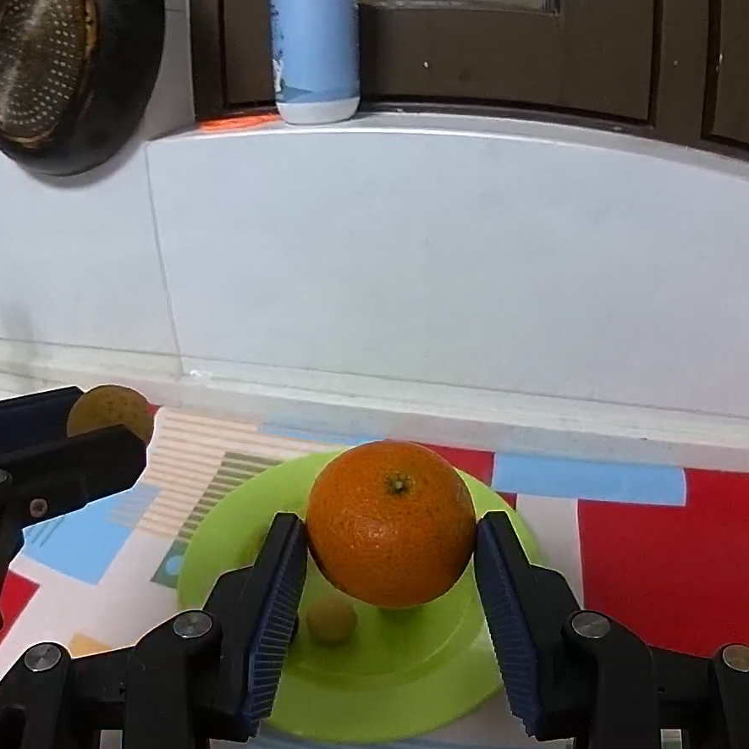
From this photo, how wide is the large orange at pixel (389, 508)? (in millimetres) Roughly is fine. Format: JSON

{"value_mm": 38}

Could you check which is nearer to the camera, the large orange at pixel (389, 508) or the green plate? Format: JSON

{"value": "large orange"}

